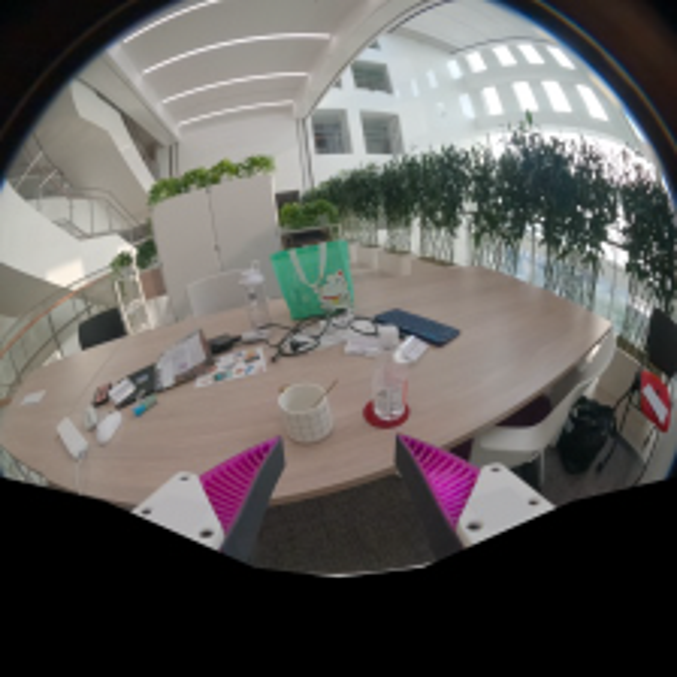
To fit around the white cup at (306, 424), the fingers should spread 8 centimetres.
